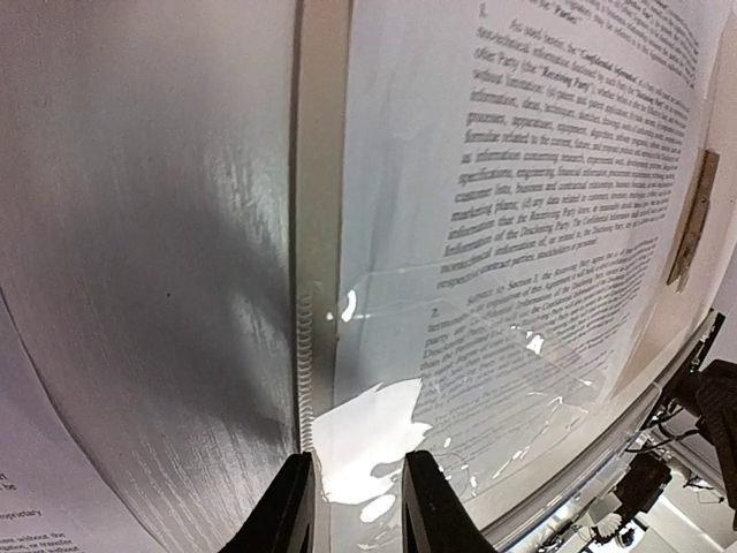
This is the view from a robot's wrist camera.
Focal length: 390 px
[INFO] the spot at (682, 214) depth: 7 inches
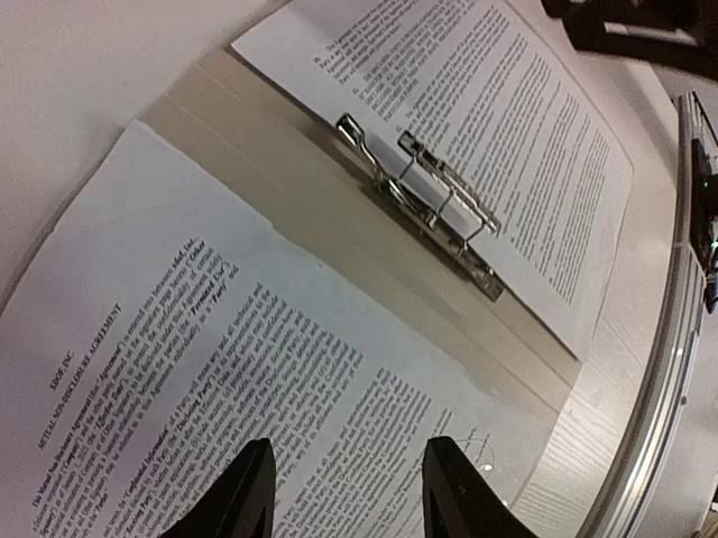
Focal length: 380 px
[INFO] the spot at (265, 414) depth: 6 inches
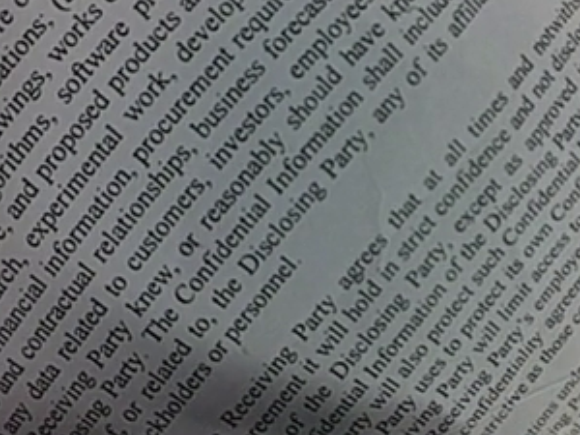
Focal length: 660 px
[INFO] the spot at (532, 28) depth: 4 inches
